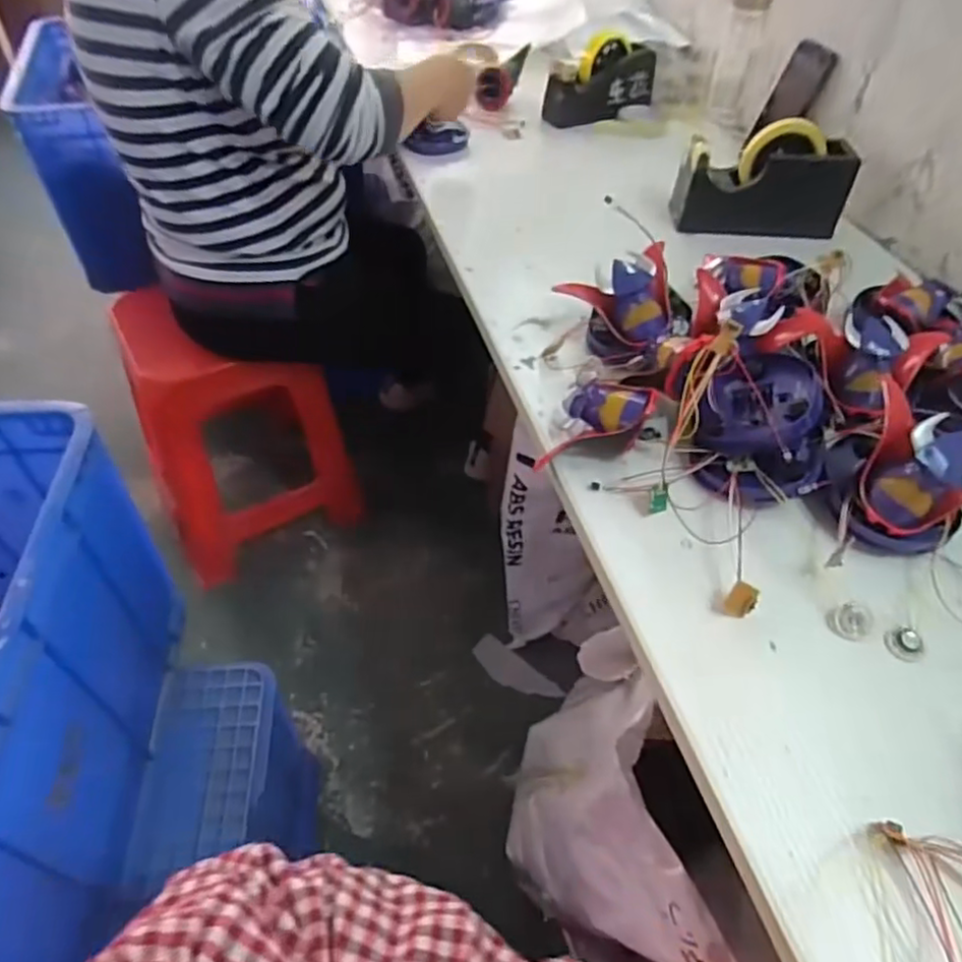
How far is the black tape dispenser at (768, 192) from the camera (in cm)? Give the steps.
Opposite edges: (677, 171), (855, 179)
Actual size ~ 22.2 cm
Apparent size = sqrt((855 - 677)**2 + (179 - 171)**2) = 178 px
Focal length ~ 660 px
Distance = focal length * actual size / apparent size = 660 * 22.2 / 178 = 82.3 cm
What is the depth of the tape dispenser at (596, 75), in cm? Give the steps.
Opposite edges: (547, 81), (654, 81)
Actual size ~ 17.0 cm
Apparent size = 654 - 547 = 107 px
Distance = focal length * actual size / apparent size = 660 * 17.0 / 107 = 104.9 cm
